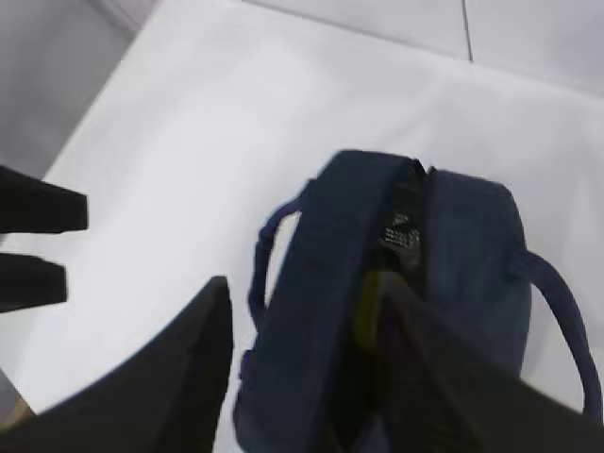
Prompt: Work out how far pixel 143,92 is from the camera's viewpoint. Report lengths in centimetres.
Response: About 71.7 centimetres.

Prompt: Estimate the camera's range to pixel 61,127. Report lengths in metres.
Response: About 1.134 metres.

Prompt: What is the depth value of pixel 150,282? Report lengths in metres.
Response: About 0.588 metres.

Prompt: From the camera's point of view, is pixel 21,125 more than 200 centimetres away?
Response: Nope.

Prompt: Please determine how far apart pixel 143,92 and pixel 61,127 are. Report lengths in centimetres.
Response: About 54.0 centimetres.

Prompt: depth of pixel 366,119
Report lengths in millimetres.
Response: About 540 millimetres.

